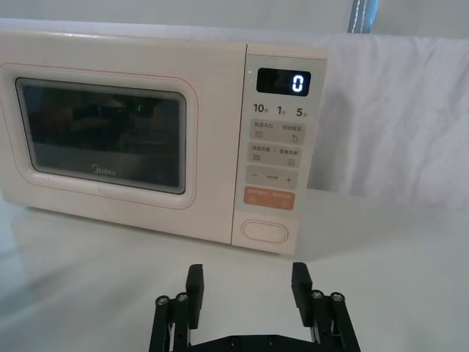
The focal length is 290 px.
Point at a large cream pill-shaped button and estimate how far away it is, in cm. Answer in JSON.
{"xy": [258, 230], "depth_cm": 36.0}
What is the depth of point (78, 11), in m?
0.785
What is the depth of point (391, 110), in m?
0.596
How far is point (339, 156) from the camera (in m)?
0.658
